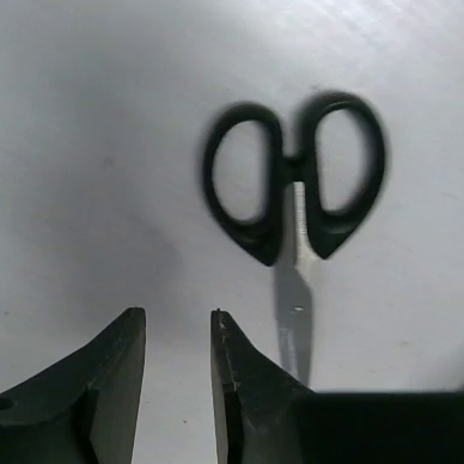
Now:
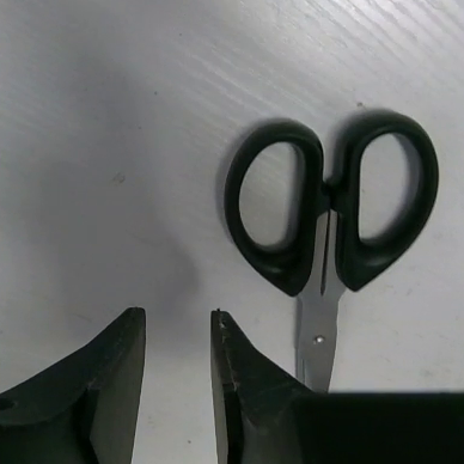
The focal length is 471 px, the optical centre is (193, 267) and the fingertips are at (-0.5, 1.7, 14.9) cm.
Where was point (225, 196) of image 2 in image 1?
[201, 173]
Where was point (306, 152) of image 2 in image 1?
[269, 129]
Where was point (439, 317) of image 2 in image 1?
[407, 285]
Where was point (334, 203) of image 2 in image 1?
[297, 174]
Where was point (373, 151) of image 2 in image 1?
[329, 126]
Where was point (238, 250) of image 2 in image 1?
[217, 223]
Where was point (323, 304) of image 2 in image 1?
[297, 273]
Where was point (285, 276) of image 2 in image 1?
[260, 246]
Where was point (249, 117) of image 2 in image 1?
[218, 101]
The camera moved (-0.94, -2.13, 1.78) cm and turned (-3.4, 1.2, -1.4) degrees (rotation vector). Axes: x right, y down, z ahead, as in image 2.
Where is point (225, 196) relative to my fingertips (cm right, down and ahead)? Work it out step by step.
Same point in image 1: (201, 173)
Lens distortion: small
Without the rotation = (201, 173) rotated by (3.4, -1.2, 1.4) degrees = (194, 144)
Shift in y = 144 - 196 = -52 px
Pixels from centre = 144 - 267 = -123 px
Depth = (focal length * move down - pixels from centre * move ahead) / shift = (471 * (-2.13) - (-123) * 1.78) / (-52) = (-1003.23 - (-218.94)) / (-52) = -784.29 / (-52) = 15.1 cm
Right of the camera = (x - centre x) * depth / focal length = (225 - 193) * 15.1 / 471 = 1.0 cm
Down from the camera = (y - centre y) * depth / focal length = (196 - 267) * 15.1 / 471 = -2.3 cm
From the fingertips = (right, down, depth) - fingertips = (1.0, -2.3, 15.1) - (-0.5, 1.7, 14.9) = (1.5, -4.0, 0.2) cm
Is that point where the fingertips would close? no
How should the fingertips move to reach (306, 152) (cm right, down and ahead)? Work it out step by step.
Same point in image 1: (269, 129)
Lens distortion: small
Without the rotation = (269, 129) rotated by (3.4, -1.2, 1.4) degrees = (264, 100)
Shift in y = 100 - 152 = -52 px
Pixels from centre = 100 - 267 = -167 px
Depth = (focal length * move down - pixels from centre * move ahead) / shift = (471 * (-2.13) - (-167) * 1.78) / (-52) = (-1003.23 - (-297.26)) / (-52) = -705.97 / (-52) = 13.6 cm
Right of the camera = (x - centre x) * depth / focal length = (306 - 193) * 13.6 / 471 = 3.3 cm
Down from the camera = (y - centre y) * depth / focal length = (152 - 267) * 13.6 / 471 = -3.3 cm
From the fingertips = (right, down, depth) - fingertips = (3.3, -3.3, 13.6) - (-0.5, 1.7, 14.9) = (3.8, -5.0, -1.3) cm
Is that point where the fingertips would close? no
